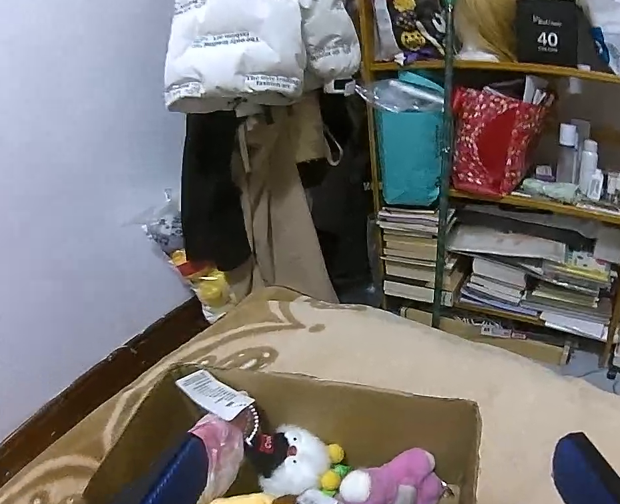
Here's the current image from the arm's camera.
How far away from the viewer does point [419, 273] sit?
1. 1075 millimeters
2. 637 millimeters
1
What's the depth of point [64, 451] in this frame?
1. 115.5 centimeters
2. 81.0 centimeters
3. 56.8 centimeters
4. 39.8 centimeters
4
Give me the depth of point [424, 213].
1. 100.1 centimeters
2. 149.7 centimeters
1
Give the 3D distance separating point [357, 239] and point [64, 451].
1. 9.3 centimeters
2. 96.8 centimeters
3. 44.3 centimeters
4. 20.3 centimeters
2
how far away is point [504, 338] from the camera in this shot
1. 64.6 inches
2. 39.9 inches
2
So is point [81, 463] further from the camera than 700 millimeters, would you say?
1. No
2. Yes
1
